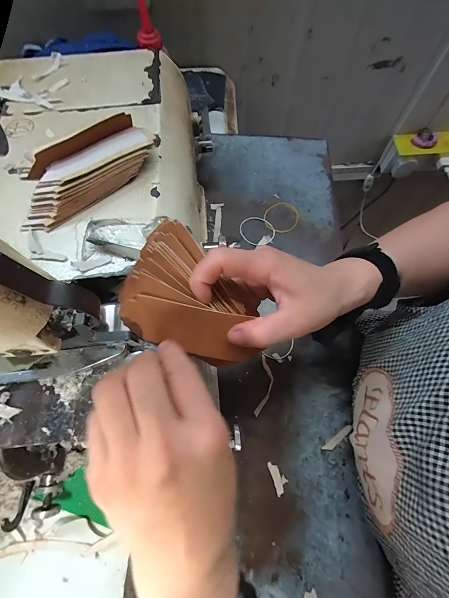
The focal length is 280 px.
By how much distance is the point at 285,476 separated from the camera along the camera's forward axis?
306mm

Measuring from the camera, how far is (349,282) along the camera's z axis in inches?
9.10

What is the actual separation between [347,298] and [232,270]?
9.7 cm

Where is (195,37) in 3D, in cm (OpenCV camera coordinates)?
(-5.6, -50.9, 54.5)

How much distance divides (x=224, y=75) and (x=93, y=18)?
232 mm

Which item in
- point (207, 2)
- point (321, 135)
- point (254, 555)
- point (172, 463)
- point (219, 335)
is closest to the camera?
point (172, 463)

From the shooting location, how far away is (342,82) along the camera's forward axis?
597 millimetres

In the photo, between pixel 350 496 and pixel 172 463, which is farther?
pixel 350 496

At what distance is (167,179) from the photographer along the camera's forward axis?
0.953 feet

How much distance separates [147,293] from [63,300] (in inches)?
3.12

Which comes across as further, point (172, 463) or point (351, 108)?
point (351, 108)

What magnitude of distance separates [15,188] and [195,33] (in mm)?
501

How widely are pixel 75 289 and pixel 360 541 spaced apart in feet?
1.176

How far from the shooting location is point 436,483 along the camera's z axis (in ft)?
0.554

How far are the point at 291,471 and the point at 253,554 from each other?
3.33 inches

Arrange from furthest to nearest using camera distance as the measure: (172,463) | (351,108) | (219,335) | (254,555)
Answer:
1. (351,108)
2. (254,555)
3. (219,335)
4. (172,463)

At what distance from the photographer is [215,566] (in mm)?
140

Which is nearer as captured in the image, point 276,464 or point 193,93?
point 276,464

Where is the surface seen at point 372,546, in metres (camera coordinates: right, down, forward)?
(0.149, 0.249, 0.282)

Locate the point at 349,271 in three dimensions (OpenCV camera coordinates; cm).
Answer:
(10.7, -2.3, 23.9)

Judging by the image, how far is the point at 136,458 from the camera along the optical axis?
13.1 centimetres

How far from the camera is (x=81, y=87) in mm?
336

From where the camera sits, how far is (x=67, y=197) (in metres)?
0.253
